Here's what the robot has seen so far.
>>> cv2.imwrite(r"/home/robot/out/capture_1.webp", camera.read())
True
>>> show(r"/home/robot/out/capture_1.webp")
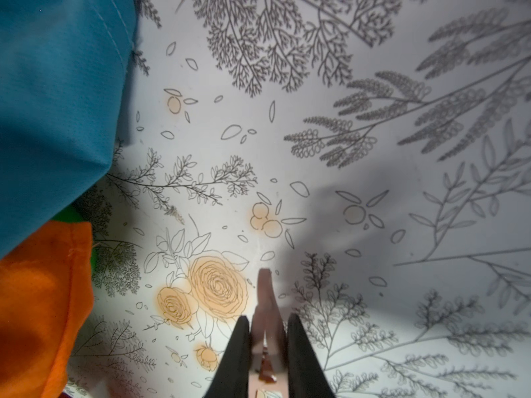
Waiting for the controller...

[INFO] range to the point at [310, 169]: 9.2 cm.
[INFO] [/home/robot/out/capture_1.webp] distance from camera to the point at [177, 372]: 16.5 cm.
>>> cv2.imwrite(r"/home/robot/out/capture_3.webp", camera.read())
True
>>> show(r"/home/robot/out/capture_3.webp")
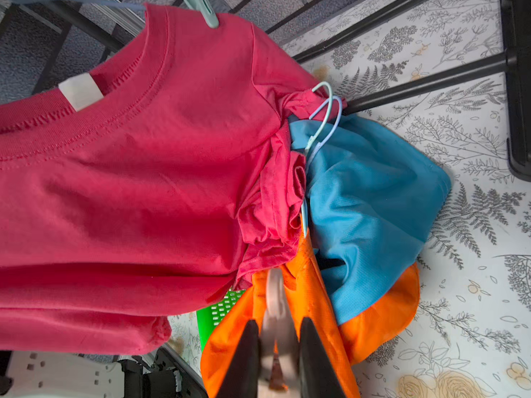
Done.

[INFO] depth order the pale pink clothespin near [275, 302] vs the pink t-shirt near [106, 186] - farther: The pink t-shirt.
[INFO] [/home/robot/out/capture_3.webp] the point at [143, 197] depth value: 27.3 cm.
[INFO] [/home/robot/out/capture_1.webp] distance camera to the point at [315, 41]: 8.0 cm.
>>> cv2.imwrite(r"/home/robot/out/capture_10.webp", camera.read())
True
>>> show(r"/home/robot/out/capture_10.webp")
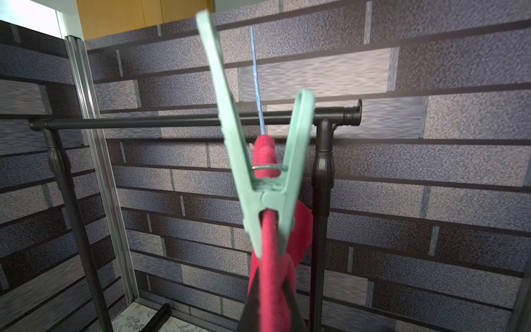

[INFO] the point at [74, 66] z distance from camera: 62.4 cm.
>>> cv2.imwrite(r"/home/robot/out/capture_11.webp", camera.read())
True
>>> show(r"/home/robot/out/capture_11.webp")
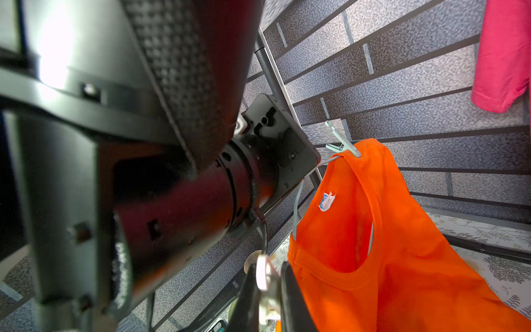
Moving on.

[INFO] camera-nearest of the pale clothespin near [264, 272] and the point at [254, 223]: The pale clothespin near [264, 272].
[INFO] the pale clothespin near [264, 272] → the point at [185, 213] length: 4.2 cm.
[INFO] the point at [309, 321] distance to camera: 5.9 cm.
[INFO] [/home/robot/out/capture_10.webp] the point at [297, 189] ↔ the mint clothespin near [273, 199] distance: 1.1 cm.
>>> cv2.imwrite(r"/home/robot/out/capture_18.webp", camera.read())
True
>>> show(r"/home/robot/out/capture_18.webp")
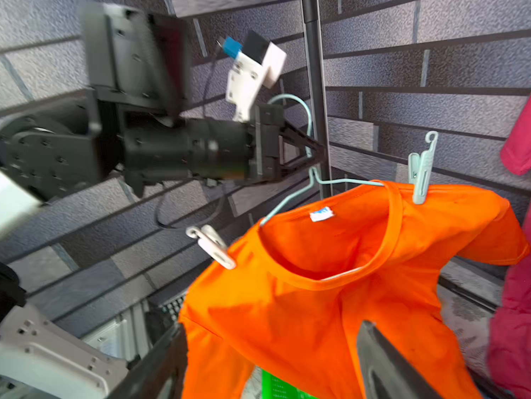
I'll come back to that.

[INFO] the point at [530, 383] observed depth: 38.1 cm.
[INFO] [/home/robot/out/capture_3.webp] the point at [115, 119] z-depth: 24.8 cm.
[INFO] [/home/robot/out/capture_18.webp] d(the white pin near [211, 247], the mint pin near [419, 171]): 26.6 cm.
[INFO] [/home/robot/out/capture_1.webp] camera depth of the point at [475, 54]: 6.7 cm.
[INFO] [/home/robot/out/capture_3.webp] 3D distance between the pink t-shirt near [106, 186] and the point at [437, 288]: 36.2 cm.
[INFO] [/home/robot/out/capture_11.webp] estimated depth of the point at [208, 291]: 61.3 cm.
